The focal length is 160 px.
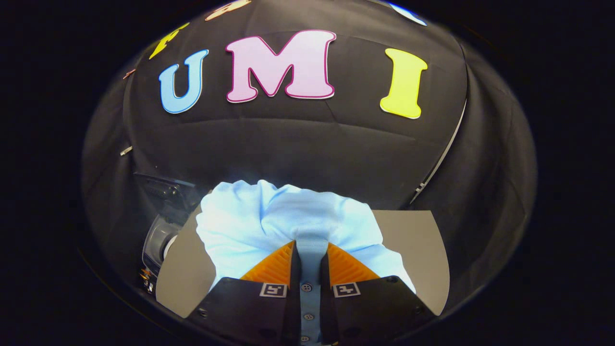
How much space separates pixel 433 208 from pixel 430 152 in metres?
0.322

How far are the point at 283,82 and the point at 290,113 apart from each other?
0.121 meters

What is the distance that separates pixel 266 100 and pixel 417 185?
73.3cm

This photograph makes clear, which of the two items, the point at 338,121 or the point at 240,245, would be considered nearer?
the point at 240,245

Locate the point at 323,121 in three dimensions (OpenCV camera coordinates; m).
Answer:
(0.036, -0.210, 0.464)

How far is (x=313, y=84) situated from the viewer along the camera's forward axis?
1.262 feet

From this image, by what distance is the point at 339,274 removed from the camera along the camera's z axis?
0.083 meters

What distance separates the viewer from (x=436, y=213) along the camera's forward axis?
565 millimetres

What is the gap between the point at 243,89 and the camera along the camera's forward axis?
1.317ft

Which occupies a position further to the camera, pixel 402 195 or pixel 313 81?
pixel 402 195

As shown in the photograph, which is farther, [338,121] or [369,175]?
[369,175]

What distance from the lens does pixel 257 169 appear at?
613 mm

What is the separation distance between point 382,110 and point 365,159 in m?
0.210

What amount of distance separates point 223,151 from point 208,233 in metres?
0.529

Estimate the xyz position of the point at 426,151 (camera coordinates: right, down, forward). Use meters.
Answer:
(0.454, -0.129, 0.491)

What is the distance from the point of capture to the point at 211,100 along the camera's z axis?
0.417 meters

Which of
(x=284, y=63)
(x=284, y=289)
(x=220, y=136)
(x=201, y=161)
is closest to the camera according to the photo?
(x=284, y=289)

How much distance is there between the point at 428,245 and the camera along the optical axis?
0.493 feet

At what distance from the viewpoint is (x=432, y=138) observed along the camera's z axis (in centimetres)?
44.9

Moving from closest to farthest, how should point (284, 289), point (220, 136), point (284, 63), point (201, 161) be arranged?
1. point (284, 289)
2. point (284, 63)
3. point (220, 136)
4. point (201, 161)

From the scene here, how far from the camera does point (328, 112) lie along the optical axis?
44.2 centimetres

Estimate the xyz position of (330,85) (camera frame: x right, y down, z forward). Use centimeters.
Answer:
(5.4, -31.6, 38.0)

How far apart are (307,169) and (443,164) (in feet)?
2.003
